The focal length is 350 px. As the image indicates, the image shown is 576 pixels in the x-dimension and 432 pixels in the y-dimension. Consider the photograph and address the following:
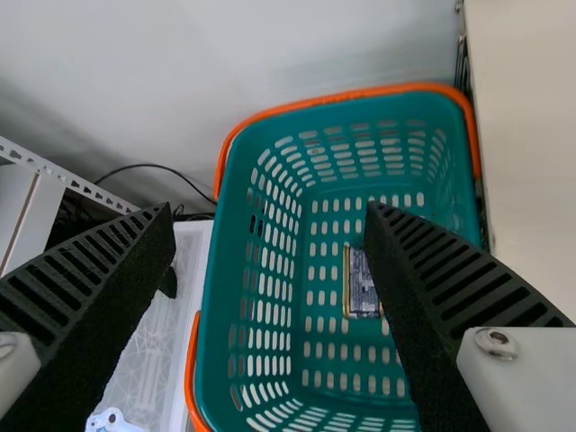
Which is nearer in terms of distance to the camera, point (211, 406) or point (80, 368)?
point (80, 368)

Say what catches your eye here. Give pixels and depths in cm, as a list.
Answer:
- basket [360,93]: 40.8 cm
- can [362,285]: 45.7 cm

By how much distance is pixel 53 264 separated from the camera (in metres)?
0.094

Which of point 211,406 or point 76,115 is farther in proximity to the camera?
point 76,115

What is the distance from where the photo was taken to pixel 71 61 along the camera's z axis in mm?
510

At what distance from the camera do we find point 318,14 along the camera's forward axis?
426 millimetres

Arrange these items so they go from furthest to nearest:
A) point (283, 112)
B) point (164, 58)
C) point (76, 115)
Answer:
point (76, 115) > point (164, 58) > point (283, 112)

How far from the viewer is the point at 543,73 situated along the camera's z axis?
295mm

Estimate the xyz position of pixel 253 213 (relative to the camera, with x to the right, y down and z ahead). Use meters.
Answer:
(-0.044, 0.004, 0.451)

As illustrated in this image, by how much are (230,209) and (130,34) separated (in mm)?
277

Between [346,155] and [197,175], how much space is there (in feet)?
1.480

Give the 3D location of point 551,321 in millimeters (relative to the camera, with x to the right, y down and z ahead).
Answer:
(57, 24, 76)

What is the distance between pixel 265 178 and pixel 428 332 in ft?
1.375

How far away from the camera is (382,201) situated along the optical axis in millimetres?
541

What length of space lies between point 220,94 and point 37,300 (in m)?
0.528

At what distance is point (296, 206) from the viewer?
55.9cm

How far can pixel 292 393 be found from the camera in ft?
1.543

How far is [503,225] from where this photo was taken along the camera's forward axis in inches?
10.56
